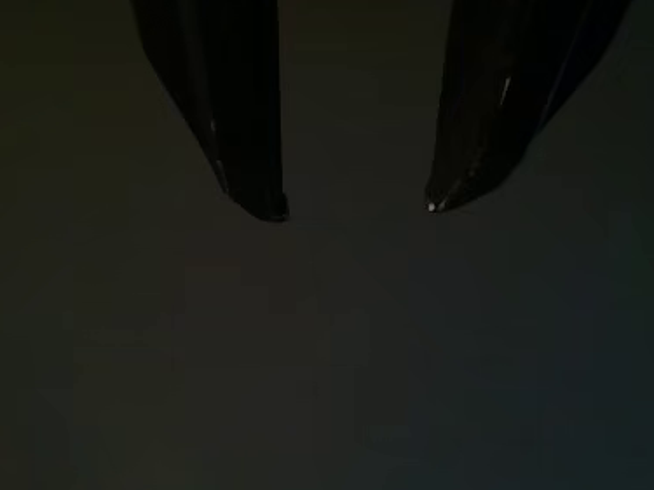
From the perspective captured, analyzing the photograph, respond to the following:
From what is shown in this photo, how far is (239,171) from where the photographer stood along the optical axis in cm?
8.7

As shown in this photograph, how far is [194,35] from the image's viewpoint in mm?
72

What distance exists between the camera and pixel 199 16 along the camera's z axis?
7.1 centimetres

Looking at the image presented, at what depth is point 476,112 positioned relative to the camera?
8.6cm

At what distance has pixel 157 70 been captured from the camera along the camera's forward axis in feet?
0.26

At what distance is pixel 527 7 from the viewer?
0.239 ft

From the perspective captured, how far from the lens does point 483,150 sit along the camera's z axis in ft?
0.28

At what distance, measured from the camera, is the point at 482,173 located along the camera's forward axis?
90 mm

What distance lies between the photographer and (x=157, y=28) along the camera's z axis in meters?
0.07
